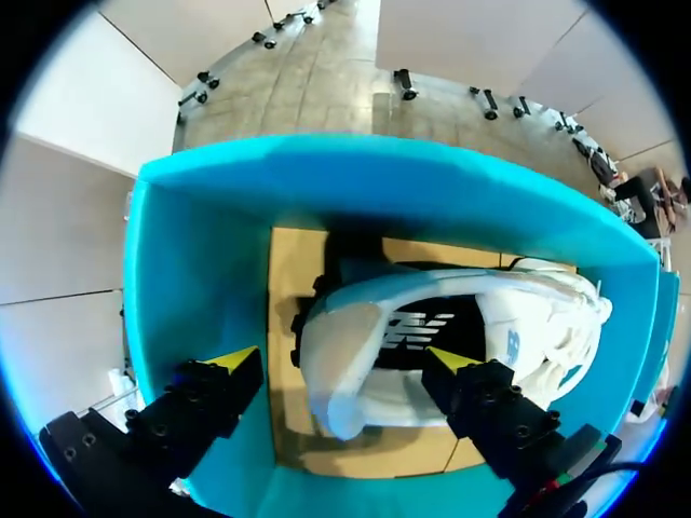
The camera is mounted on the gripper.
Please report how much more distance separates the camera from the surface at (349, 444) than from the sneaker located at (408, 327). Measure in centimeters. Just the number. 4.6
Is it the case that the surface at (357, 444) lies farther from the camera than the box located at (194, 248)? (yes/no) Yes.
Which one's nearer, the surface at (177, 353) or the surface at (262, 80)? surface at (177, 353)
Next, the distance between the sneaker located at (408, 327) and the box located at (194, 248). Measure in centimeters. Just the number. 13.1
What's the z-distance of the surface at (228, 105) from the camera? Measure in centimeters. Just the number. 101.2
